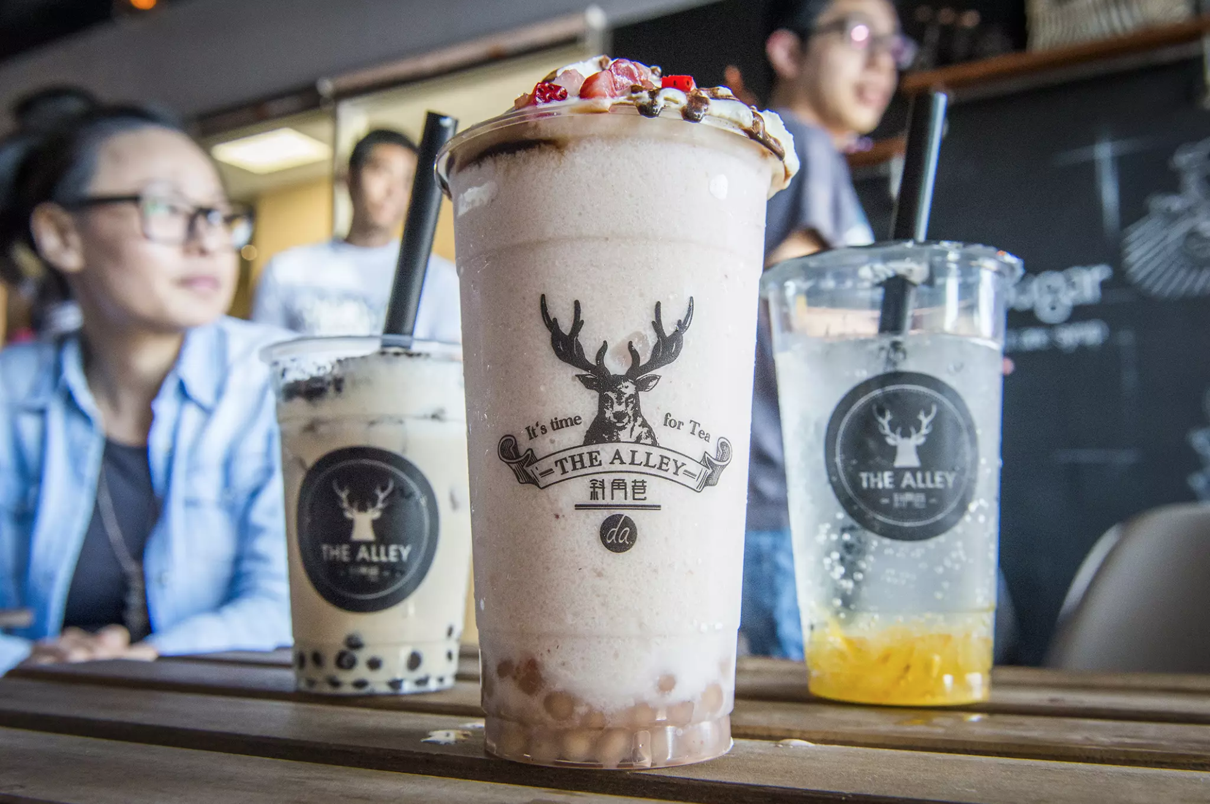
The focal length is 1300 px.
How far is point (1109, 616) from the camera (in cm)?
67.1
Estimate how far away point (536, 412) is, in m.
0.359
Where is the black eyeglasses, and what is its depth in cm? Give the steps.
Location: (182, 219)
Edges: (63, 204), (250, 231)
Span in pixels = √((250 - 63)² + (231 - 204)²) = 189 px
Real span ≈ 11.9 cm
Distance from the camera = focal length × real span / span in pixels = 1300 × 11.9 / 189 = 81.9 cm
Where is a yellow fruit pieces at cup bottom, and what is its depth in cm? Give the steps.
Location: (903, 662)
Edges: (808, 665), (990, 662)
Span in pixels = √((990 - 808)² + (665 - 662)²) = 182 px
Real span ≈ 6.2 cm
Distance from the camera = focal length × real span / span in pixels = 1300 × 6.2 / 182 = 44.3 cm
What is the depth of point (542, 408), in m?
0.358
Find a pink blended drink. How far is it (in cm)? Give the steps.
Location: (608, 405)
Edges: (604, 764), (618, 62)
Span in pixels = √((618 - 604)² + (764 - 62)²) = 702 px
Real span ≈ 19.3 cm
Distance from the camera = focal length × real span / span in pixels = 1300 × 19.3 / 702 = 35.7 cm
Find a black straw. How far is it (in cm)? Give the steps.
Location: (912, 201)
Edges: (891, 332), (934, 90)
Span in pixels = √((934 - 891)² + (332 - 90)²) = 246 px
Real span ≈ 9.0 cm
Distance from the camera = focal length × real span / span in pixels = 1300 × 9.0 / 246 = 47.6 cm
